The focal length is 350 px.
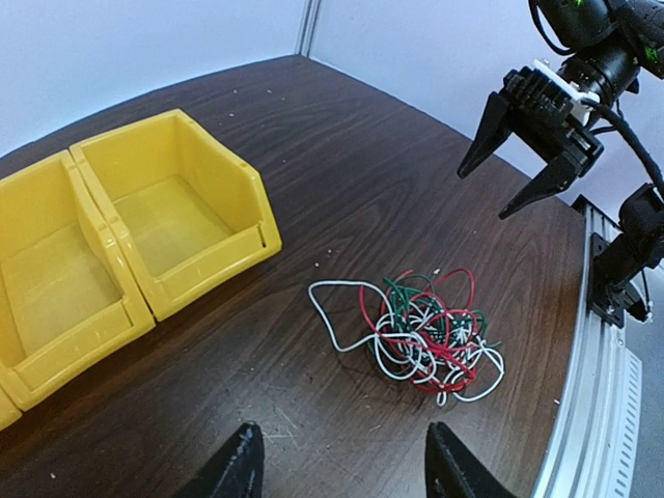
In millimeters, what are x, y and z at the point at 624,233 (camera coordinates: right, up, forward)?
(395, 35, 377)

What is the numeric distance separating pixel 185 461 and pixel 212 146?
247mm

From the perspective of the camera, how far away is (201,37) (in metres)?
0.513

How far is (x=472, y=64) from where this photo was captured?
0.568 m

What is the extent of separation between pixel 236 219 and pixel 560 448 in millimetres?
367

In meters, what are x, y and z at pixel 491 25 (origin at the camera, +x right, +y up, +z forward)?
(0.275, 0.428, 0.501)

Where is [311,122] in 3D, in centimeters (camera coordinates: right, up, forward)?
(-4.3, 20.3, 49.3)

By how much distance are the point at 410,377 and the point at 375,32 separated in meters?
0.690

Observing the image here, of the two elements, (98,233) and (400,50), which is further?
(400,50)

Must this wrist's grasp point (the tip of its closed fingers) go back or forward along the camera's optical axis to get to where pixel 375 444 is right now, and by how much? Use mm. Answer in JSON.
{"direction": "forward", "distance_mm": 133}

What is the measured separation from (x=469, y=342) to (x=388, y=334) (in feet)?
0.225

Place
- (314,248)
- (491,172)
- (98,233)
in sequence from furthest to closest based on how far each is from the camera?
(491,172) → (314,248) → (98,233)

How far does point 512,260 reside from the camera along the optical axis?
0.393m

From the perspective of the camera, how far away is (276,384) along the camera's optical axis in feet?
0.787

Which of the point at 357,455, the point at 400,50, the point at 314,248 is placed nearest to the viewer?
the point at 357,455

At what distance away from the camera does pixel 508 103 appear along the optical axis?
23.9 cm

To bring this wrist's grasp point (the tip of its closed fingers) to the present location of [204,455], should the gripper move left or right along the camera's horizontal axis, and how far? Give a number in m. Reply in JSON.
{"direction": "left", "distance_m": 0.090}

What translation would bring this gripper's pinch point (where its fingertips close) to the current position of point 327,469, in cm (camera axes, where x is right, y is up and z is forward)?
(-1.0, -8.9, 11.4)

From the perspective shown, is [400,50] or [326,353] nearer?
[326,353]

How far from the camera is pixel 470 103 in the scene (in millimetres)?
616

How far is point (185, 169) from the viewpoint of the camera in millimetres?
334

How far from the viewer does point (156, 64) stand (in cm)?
47.4

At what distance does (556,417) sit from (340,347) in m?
0.220

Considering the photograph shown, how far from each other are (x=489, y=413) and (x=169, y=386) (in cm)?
25.3

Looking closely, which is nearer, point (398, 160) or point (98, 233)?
point (98, 233)

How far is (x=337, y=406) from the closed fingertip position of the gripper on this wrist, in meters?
0.156

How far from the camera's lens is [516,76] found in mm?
175
